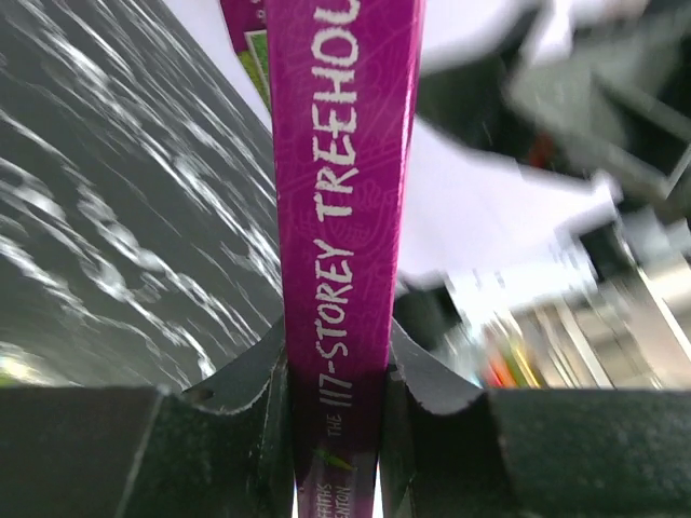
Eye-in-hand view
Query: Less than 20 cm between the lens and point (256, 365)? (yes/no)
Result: yes
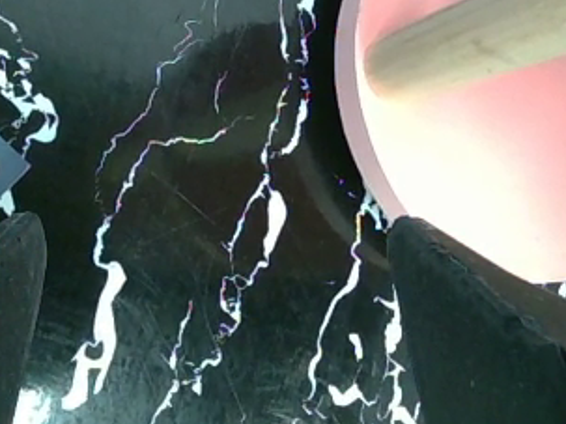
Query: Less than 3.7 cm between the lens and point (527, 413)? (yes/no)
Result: no
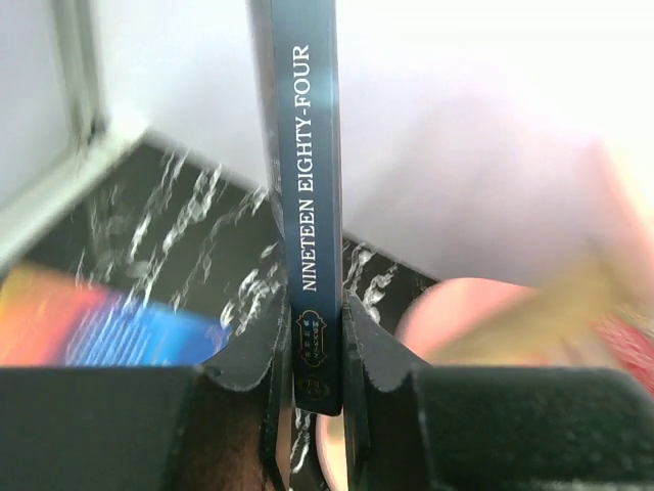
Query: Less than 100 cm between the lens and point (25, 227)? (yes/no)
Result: yes
